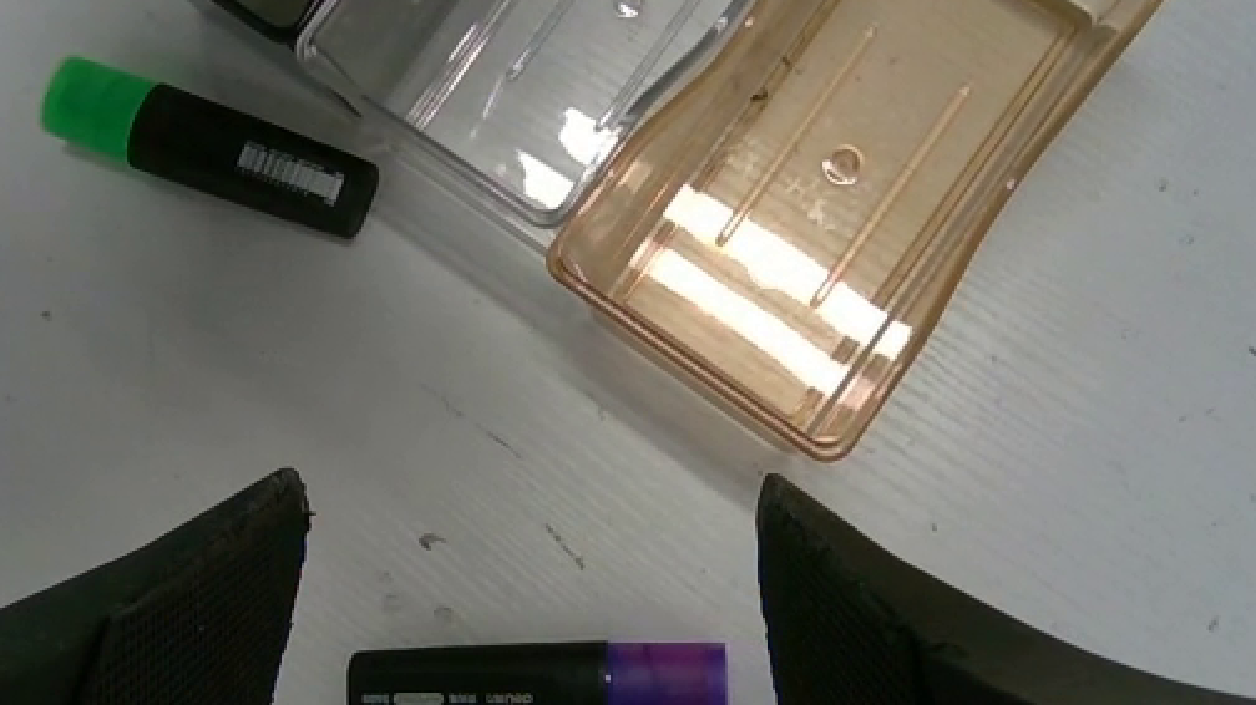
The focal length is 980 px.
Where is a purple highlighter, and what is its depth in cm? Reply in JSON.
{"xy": [586, 693], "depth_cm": 25.8}
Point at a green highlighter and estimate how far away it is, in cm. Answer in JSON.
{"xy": [178, 135], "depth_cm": 28.9}
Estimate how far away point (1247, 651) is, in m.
0.255
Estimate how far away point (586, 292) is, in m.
0.222
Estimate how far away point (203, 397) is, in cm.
29.6
